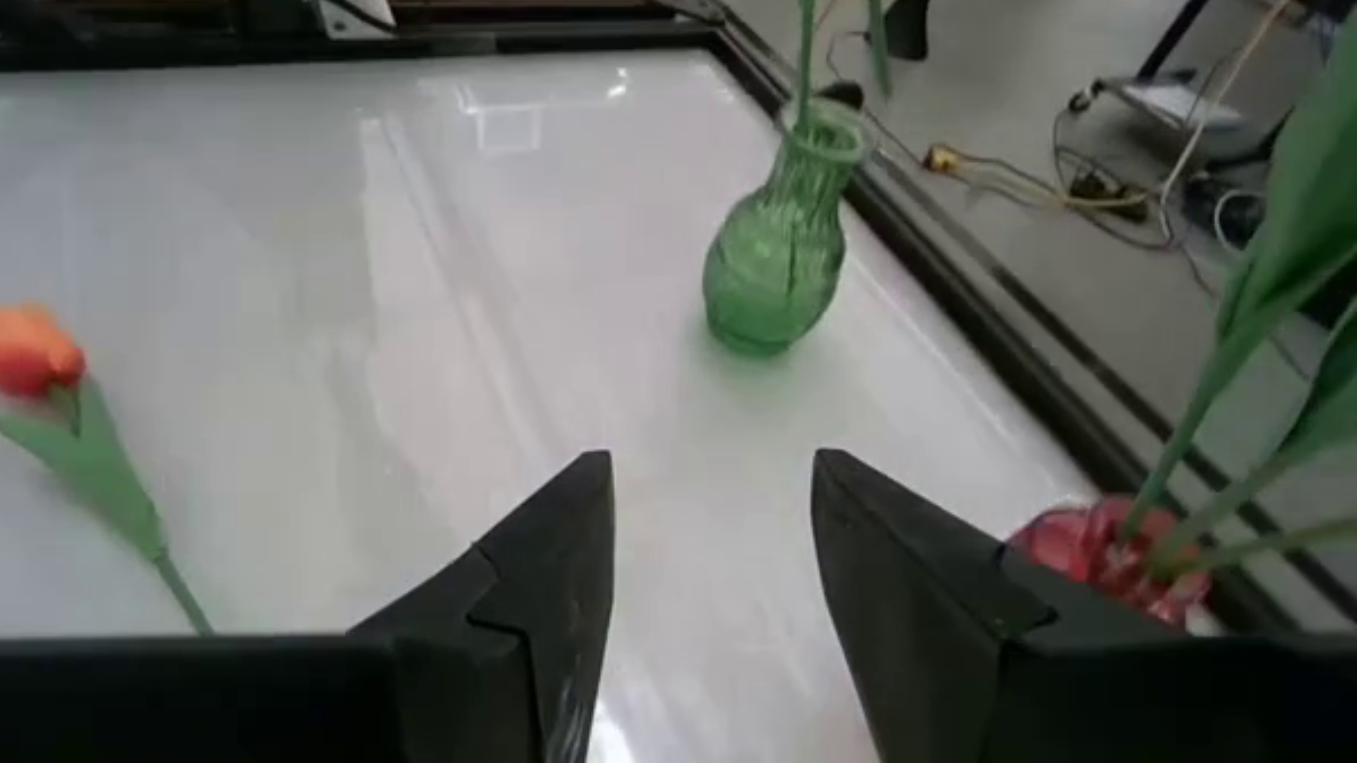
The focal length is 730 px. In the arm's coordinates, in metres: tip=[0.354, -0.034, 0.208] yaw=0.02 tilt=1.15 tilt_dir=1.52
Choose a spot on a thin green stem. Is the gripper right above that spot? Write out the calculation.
Thin green stem: pixel (165, 567)
Spot straight below the gripper: below the image
Gap right in the image: about -0.174 m
Gap up in the image: about 0.083 m
Image right, in the arm's axes = (cos(yaw), sin(yaw)) = (cos(0.02), sin(0.02)) = (1.000, 0.020)
Image up, in the arm's axes = (-sin(yaw), cos(yaw)) = (-0.020, 1.000)
Move = gap right * image right + gap up * image up = -0.174 * (1.000, 0.020) + 0.083 * (-0.020, 1.000) = (-0.176, 0.080) m
Target = tip + move = (0.354, -0.034) + (-0.176, 0.080) = (0.178, 0.046) m
Length of the move = sqrt((-0.176)^2 + 0.080^2) = 0.193 m
Lined up (within 0.02 m)? 0.193 >= 0.02, so no
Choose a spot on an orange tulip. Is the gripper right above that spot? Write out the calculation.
Orange tulip: pixel (25, 348)
Spot straight below the gripper: below the image
Gap right in the image: about -0.256 m
Gap up in the image: about 0.159 m
Image right, in the arm's axes = (cos(yaw), sin(yaw)) = (cos(0.02), sin(0.02)) = (1.000, 0.020)
Image up, in the arm's axes = (-sin(yaw), cos(yaw)) = (-0.020, 1.000)
Move = gap right * image right + gap up * image up = -0.256 * (1.000, 0.020) + 0.159 * (-0.020, 1.000) = (-0.259, 0.154) m
Target = tip + move = (0.354, -0.034) + (-0.259, 0.154) = (0.095, 0.120) m
Length of the move = sqrt((-0.259)^2 + 0.154^2) = 0.301 m
Lined up (within 0.02 m)? 0.301 >= 0.02, so no
